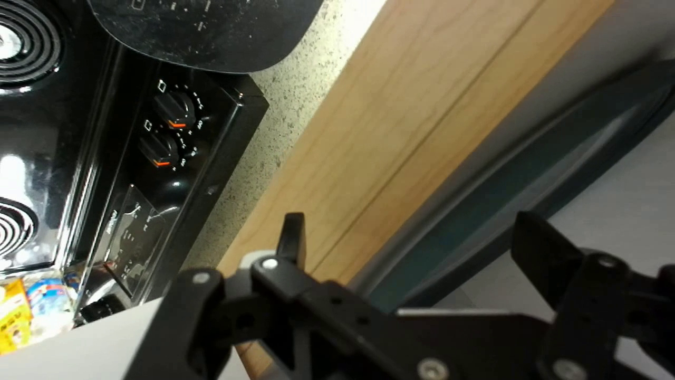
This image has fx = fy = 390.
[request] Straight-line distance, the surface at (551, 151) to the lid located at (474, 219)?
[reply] 4.0 centimeters
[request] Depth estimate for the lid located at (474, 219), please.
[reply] 15.8 centimeters
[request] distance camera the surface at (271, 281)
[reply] 10.8 centimeters
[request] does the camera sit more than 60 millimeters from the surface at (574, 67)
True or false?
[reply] True
